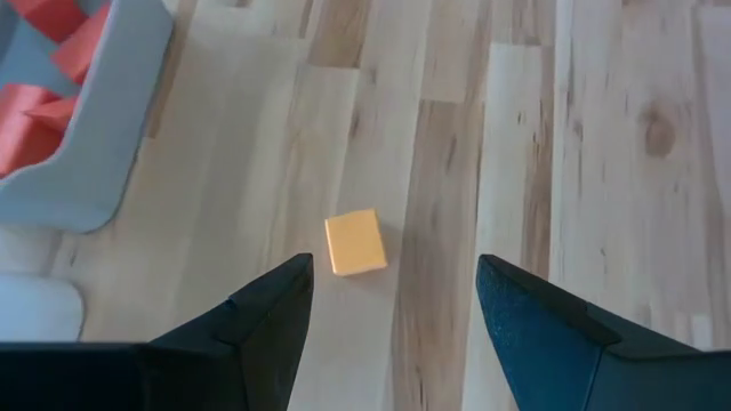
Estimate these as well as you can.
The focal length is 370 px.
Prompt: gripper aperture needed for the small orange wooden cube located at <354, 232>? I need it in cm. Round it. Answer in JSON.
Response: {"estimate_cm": 3}

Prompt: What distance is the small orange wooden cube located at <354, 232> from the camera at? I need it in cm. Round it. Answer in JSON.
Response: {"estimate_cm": 20}

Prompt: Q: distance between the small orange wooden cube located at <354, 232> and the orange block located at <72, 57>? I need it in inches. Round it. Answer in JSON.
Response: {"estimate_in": 10}

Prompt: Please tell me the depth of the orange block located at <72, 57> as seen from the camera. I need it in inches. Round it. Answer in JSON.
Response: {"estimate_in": 10}

